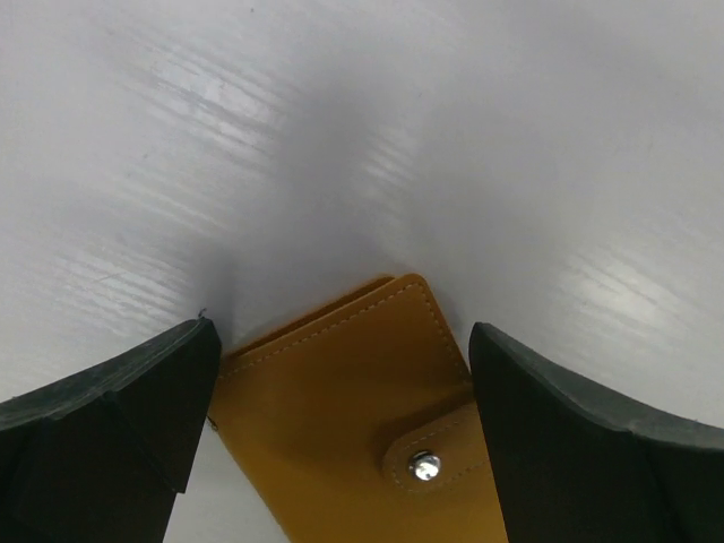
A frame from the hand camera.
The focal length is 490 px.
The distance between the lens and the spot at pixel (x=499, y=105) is 14cm.
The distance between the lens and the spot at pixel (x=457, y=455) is 15cm.
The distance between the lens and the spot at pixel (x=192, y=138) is 14cm.
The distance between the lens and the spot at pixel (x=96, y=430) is 8cm.
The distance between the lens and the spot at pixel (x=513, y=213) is 15cm.
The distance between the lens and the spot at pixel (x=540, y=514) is 9cm.
